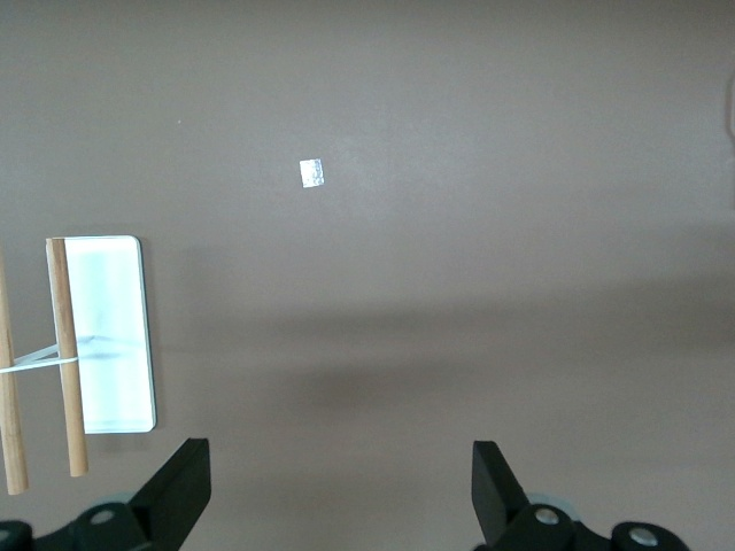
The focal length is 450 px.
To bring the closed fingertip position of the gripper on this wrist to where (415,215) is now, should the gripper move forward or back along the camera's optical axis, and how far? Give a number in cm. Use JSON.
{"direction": "forward", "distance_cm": 35.9}

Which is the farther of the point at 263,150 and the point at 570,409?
the point at 570,409

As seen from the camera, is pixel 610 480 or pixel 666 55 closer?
pixel 666 55

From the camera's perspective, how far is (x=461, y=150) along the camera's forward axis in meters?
0.51

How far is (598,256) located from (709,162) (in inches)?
6.53

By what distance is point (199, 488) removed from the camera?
0.14 metres

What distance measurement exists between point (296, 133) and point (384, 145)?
0.333 ft

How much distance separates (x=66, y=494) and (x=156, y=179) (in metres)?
0.42

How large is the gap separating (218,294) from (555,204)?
413 millimetres

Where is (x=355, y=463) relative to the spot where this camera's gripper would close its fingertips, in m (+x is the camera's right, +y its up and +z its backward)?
(-0.009, -0.168, -0.394)

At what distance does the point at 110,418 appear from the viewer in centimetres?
54.8

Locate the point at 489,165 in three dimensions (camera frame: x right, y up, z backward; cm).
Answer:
(13.8, 13.3, -51.6)

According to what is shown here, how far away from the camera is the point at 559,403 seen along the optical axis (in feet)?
1.80

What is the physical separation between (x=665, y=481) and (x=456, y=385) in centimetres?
29.9

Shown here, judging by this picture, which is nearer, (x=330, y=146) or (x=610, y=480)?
(x=330, y=146)

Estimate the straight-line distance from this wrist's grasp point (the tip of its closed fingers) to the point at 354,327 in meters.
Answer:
0.37

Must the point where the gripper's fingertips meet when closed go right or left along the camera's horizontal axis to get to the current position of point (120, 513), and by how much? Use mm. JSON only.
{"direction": "left", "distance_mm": 49}

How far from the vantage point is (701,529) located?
569mm

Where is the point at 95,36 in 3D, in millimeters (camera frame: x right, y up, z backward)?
(-312, 277, -499)

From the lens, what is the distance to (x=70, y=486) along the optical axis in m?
0.56

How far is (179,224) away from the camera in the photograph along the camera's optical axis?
1.718 feet

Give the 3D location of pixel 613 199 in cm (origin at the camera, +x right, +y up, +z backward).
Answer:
(28.6, 9.6, -52.1)

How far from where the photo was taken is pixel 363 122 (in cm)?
51.1

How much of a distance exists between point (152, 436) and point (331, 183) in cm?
38.7

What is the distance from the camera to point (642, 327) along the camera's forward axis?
1.769 ft
